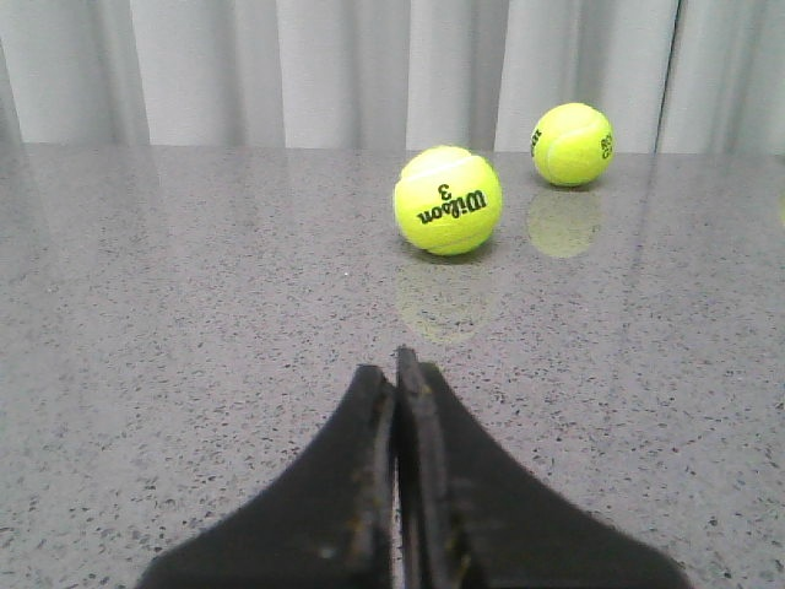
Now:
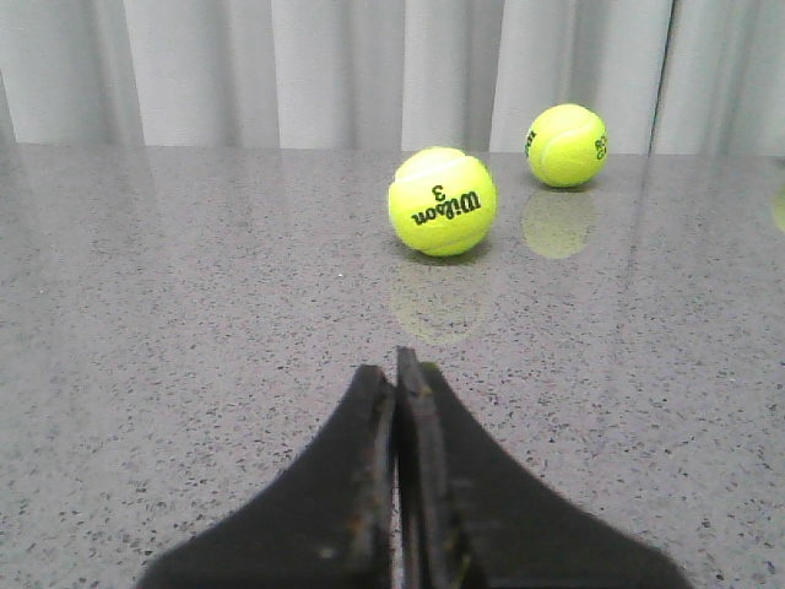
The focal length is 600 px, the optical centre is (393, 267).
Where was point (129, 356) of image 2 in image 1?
[137, 354]
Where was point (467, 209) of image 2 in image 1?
[473, 208]
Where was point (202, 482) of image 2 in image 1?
[211, 479]
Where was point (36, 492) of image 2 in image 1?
[45, 489]
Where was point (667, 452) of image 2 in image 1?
[675, 450]
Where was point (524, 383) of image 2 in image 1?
[530, 381]
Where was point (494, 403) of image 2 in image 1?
[501, 401]
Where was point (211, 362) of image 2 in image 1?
[218, 360]
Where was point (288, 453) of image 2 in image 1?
[296, 450]
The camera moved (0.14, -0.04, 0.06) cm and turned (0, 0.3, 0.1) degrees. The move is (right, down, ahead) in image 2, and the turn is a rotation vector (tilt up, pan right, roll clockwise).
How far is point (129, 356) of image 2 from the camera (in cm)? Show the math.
In image 1: (137, 354)
Lens distortion: small
With the camera's turn undone = (137, 354) rotated by (0, -0.3, -0.1) degrees = (133, 355)
Disparity in x = 133 − 129 = 4 px, too small to triangulate
Depth ≈ 27.9 cm
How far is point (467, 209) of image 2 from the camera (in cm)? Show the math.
In image 1: (473, 208)
Lens distortion: small
With the camera's turn undone = (473, 208) rotated by (0, -0.3, -0.1) degrees = (470, 208)
Disparity in x = 470 − 467 = 3 px, too small to triangulate
Depth ≈ 34.6 cm
